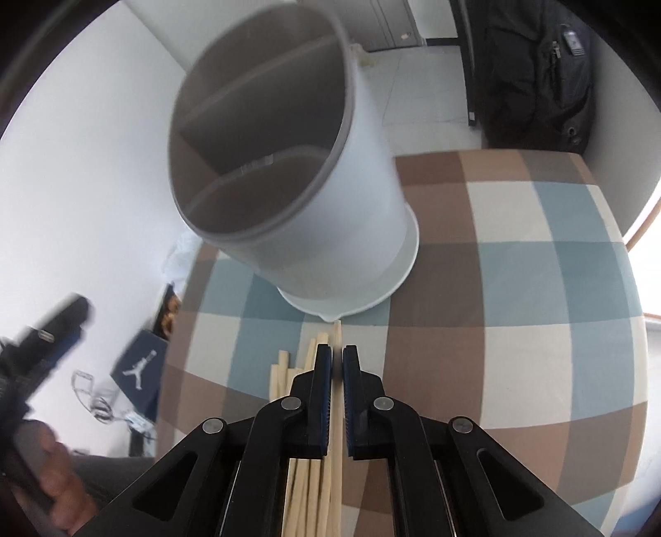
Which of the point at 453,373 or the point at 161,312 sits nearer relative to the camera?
the point at 453,373

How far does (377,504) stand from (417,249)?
0.168 m

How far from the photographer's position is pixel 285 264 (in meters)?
0.117

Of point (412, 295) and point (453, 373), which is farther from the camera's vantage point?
point (412, 295)

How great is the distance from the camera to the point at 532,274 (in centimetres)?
13.3

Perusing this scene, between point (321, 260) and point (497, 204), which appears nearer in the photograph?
point (321, 260)

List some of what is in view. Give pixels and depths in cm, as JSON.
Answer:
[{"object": "tall white utensil holder", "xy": [331, 231], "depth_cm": 10.4}]

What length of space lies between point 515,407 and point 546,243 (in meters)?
0.113

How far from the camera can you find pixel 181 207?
0.108 meters

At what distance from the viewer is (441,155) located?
20.3 cm

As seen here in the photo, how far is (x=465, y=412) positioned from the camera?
0.392 ft

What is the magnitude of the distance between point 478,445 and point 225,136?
17.6 cm

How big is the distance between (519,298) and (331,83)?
0.160 m

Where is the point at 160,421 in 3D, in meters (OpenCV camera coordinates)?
(-0.190, 0.144, 0.196)

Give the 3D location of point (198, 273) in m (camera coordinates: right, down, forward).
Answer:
(-0.159, -0.015, 0.259)

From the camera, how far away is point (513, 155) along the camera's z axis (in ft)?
0.560

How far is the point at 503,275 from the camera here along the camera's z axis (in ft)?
0.466

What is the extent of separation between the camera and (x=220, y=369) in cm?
19.4
